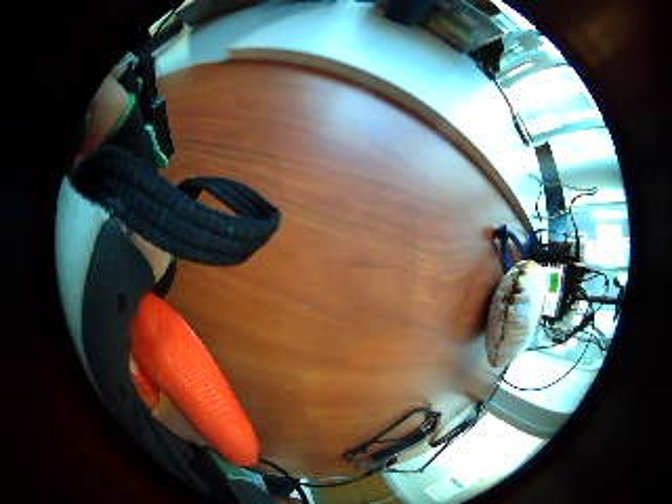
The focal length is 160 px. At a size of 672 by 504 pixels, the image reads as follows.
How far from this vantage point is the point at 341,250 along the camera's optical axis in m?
0.103

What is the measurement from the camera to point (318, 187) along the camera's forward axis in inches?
3.98

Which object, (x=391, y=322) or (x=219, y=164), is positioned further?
(x=391, y=322)

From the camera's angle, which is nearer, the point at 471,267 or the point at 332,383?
the point at 332,383

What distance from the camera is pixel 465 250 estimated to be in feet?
0.465

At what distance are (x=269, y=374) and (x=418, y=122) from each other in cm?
26.0

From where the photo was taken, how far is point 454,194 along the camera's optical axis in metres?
0.136

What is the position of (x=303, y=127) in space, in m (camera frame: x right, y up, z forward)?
(-0.027, 0.084, 0.097)

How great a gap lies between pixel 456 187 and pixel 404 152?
0.073 meters

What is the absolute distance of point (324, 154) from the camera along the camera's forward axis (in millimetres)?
101

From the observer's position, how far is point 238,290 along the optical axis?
0.085 metres

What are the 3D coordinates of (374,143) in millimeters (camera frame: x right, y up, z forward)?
(27, 78, 111)

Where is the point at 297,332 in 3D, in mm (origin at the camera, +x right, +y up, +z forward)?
(-29, -60, 95)

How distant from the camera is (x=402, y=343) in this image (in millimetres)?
120

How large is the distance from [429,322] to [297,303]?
0.123m

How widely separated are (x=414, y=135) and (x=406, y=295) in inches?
5.70

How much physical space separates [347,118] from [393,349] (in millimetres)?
197

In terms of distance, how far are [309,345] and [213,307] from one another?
2.76 inches

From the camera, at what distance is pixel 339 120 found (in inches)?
4.06

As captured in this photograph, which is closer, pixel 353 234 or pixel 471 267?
pixel 353 234

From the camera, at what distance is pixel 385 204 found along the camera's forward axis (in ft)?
0.371
